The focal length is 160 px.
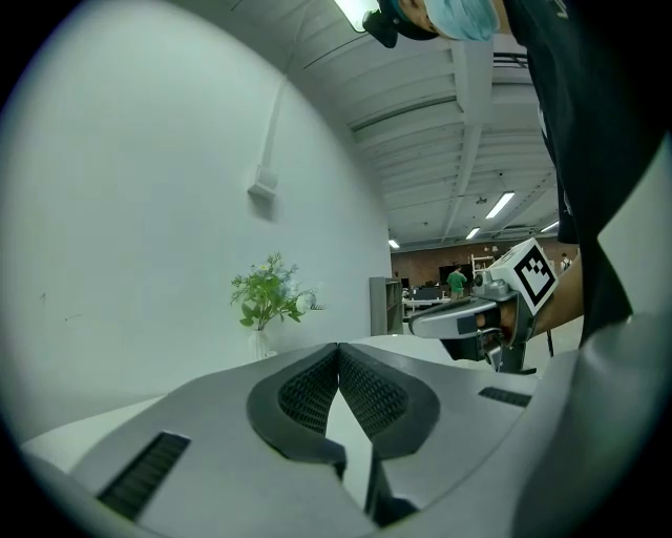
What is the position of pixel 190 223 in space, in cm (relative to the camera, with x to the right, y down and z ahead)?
(-36.2, -11.2, 30.4)

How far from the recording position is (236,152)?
40.1 cm

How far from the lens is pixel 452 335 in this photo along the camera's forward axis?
0.513 ft

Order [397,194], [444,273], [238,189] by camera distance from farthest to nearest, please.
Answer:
[444,273]
[397,194]
[238,189]

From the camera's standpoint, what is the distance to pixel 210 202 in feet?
1.138

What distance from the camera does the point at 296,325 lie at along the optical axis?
0.595 m

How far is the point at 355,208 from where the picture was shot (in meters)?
1.239

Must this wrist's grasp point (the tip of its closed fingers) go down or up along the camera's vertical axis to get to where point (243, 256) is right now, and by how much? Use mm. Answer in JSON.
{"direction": "up", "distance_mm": 87}

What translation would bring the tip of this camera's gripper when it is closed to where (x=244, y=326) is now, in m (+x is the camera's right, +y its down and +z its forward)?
(-0.279, 0.118, 0.304)

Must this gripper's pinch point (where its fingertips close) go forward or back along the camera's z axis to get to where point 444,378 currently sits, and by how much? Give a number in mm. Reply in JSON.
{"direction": "back", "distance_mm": 60}

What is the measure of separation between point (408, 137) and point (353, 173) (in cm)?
108.3

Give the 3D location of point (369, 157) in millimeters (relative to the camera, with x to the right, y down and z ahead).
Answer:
(457, -1545, 1911)

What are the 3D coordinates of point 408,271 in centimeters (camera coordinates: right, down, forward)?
(237.3, 10.9, 488.6)

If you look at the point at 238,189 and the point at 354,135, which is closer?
the point at 238,189

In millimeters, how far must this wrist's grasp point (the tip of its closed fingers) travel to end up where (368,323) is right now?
1270

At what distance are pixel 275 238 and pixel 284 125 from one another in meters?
0.564

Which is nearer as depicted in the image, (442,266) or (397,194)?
(397,194)

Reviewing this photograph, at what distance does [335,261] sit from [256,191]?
1.811ft

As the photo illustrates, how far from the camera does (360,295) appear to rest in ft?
3.892

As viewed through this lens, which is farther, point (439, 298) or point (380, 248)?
point (439, 298)

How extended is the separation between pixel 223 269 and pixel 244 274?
0.066 meters

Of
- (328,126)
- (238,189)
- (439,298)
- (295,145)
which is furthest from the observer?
(439,298)

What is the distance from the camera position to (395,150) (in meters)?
1.766

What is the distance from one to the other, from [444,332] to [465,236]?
219.46 inches

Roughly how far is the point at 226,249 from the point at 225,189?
18.0cm

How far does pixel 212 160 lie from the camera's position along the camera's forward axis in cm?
33.6

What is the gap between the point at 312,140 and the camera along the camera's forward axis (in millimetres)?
771
